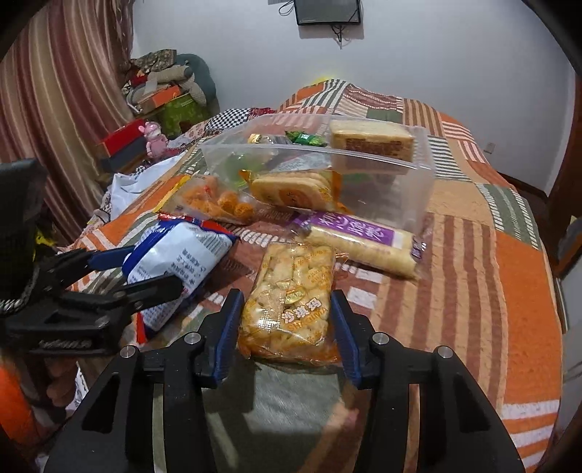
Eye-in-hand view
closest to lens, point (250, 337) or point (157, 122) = point (250, 337)
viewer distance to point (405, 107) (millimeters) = 523
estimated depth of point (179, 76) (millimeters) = 1188
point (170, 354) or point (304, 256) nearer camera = point (170, 354)
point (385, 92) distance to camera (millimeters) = 1130
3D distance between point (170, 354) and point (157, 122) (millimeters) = 1730
